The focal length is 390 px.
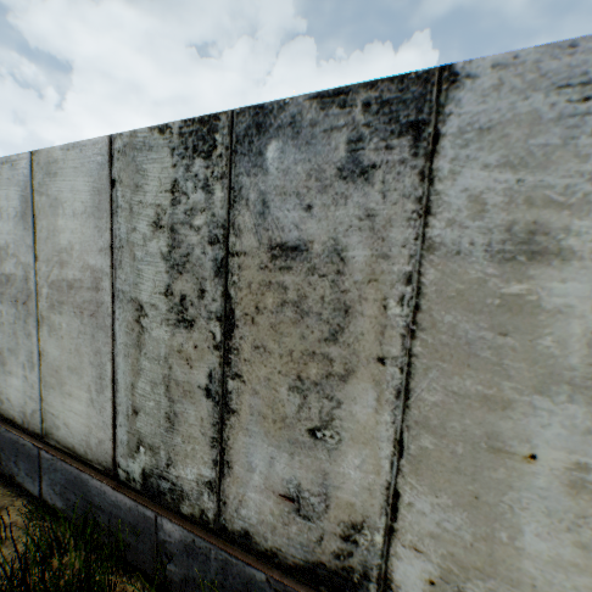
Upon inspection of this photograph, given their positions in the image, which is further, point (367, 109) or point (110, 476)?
point (110, 476)

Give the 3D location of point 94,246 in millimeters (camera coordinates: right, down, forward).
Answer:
(-1735, -418, 3317)

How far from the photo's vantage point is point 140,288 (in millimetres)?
3043

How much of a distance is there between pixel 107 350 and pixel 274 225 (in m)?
1.97

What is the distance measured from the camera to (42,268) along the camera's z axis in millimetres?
3761

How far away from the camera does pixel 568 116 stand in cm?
170

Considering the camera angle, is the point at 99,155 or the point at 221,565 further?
the point at 99,155

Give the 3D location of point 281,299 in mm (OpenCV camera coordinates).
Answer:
(-89, 24, 2396)

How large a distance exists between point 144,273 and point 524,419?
2.64 meters

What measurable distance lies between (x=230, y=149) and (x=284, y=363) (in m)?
1.40

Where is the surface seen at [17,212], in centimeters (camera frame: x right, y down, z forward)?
(-284, -85, 393)

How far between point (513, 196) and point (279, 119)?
1.33 meters

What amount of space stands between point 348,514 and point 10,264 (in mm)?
4177

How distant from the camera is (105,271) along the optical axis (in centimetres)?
326

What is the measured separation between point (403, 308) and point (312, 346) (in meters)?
0.58

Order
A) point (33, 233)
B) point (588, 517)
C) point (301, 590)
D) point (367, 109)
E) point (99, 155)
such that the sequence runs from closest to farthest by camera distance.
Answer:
point (588, 517), point (367, 109), point (301, 590), point (99, 155), point (33, 233)

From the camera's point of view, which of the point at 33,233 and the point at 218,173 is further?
the point at 33,233

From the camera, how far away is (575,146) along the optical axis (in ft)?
5.53

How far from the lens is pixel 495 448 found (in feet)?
6.02

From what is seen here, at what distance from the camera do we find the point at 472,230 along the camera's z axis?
1.87 m

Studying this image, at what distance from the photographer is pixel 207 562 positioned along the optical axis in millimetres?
2746

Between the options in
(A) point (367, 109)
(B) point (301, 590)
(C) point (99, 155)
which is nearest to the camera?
(A) point (367, 109)

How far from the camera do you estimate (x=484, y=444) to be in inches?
73.1
